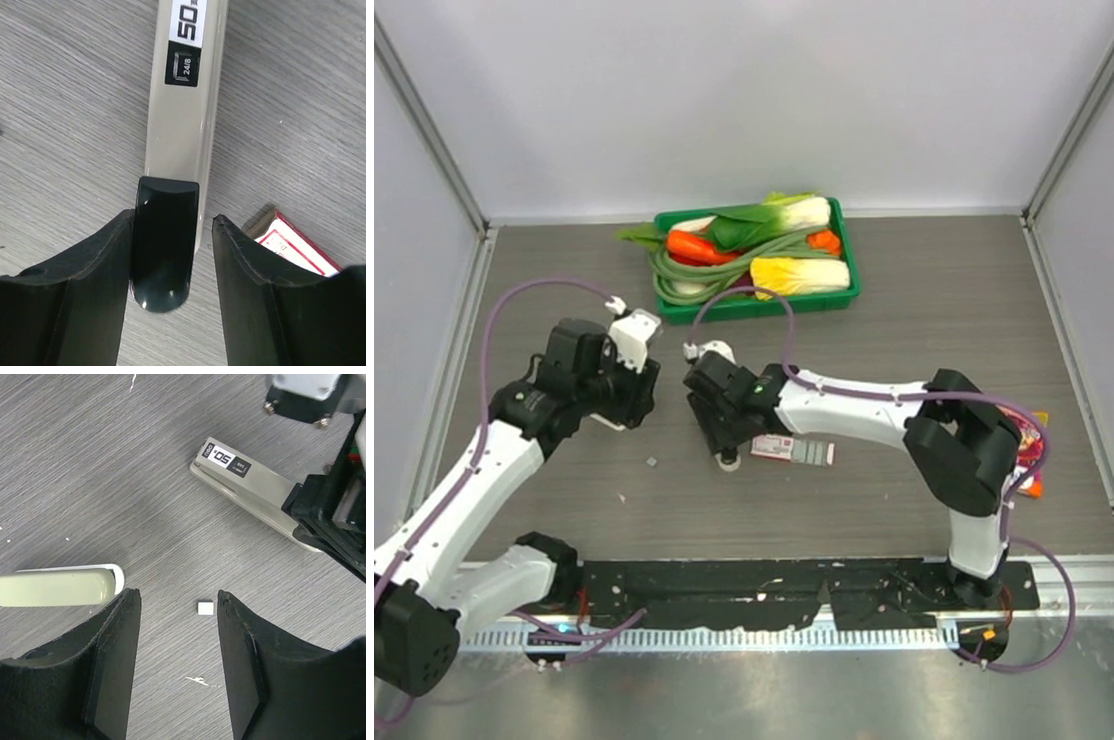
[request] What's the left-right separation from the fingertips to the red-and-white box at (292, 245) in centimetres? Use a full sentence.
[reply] The TCP must translate sideways to align with the red-and-white box at (292, 245), by 6.8 centimetres to the right.
